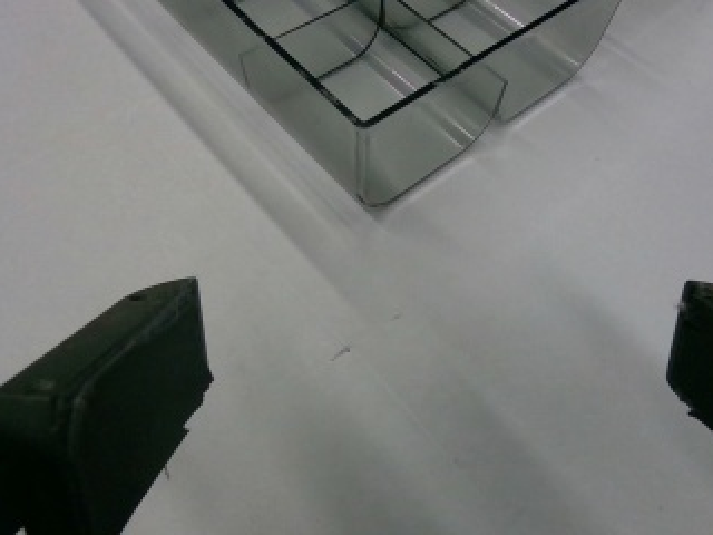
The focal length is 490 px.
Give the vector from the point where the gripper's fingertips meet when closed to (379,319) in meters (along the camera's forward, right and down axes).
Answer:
(0.032, -0.011, 0.007)

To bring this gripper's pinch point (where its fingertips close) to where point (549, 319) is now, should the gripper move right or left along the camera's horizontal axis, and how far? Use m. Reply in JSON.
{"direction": "right", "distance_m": 0.041}

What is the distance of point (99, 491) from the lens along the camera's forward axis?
0.200 ft

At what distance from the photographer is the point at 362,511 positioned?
121mm

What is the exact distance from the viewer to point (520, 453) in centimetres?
12.6

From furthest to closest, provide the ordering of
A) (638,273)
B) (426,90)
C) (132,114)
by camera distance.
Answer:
(132,114)
(638,273)
(426,90)

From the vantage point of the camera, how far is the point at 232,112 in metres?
0.181

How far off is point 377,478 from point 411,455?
0.010 m

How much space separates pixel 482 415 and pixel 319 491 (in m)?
0.047

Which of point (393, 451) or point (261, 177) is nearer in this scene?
point (393, 451)

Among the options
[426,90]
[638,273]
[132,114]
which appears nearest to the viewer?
[426,90]

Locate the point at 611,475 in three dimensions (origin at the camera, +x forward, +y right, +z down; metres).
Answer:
(0.123, 0.068, 0.056)

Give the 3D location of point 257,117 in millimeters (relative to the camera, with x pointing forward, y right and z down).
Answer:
(180, -36, -55)

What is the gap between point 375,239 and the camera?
15.6 centimetres

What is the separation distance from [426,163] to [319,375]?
2.97 inches

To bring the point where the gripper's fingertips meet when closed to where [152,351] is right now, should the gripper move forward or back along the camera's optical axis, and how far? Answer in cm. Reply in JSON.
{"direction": "back", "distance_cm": 3.9}

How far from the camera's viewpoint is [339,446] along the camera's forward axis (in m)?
0.128

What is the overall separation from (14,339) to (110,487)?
0.334 feet

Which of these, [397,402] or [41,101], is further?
[41,101]

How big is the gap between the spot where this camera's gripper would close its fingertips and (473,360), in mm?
36

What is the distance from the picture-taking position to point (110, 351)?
6.5 cm

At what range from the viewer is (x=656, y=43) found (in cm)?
20.1

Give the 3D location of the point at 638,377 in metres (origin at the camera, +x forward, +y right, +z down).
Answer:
(0.135, 0.082, 0.032)

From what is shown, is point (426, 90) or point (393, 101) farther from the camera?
point (393, 101)

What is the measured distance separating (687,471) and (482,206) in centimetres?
9.7

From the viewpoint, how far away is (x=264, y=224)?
0.159 meters

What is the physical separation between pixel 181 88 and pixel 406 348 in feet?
0.426
